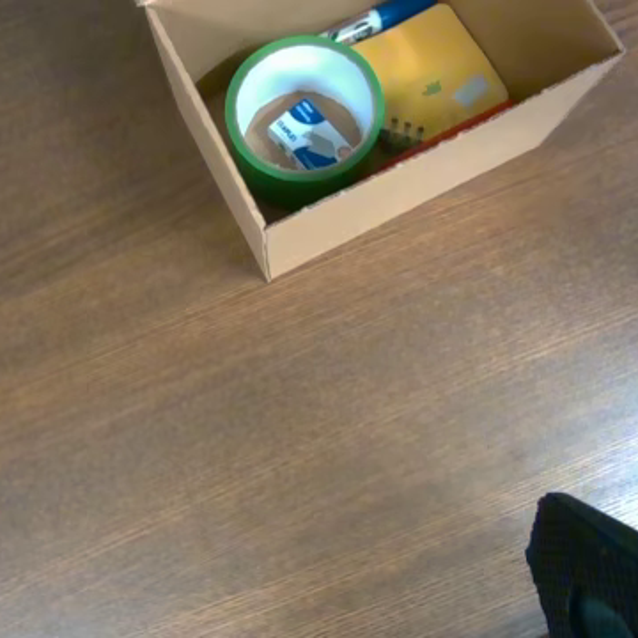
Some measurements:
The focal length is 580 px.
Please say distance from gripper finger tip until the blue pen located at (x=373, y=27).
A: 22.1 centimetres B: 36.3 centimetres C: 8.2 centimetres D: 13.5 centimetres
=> B
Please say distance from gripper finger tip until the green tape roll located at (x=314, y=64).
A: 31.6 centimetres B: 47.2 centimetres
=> A
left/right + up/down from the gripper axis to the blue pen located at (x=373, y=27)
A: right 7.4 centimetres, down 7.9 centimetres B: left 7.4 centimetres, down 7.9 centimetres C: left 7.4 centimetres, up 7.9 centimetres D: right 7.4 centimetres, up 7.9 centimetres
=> D
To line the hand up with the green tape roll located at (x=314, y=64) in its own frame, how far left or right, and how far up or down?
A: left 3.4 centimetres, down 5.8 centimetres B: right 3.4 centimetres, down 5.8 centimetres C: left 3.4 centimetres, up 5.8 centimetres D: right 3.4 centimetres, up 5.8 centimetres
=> D
